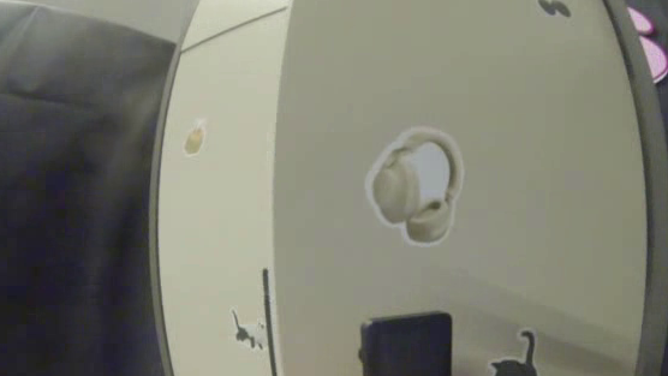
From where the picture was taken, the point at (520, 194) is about 15 cm away.
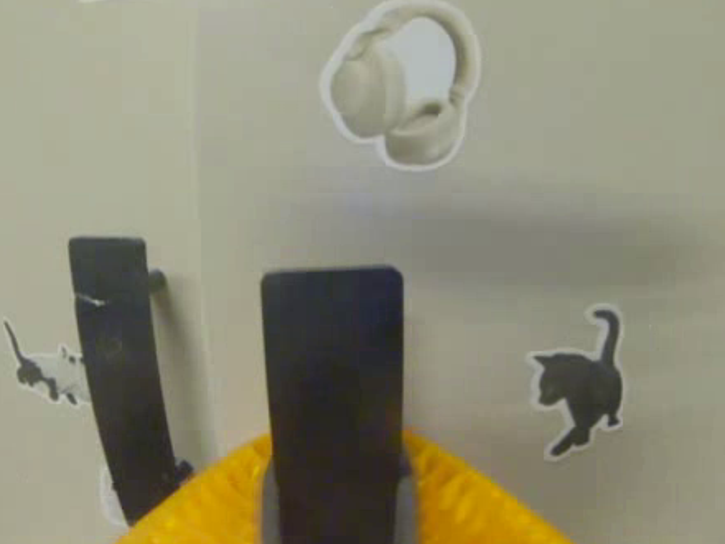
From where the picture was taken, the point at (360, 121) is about 16 cm away.
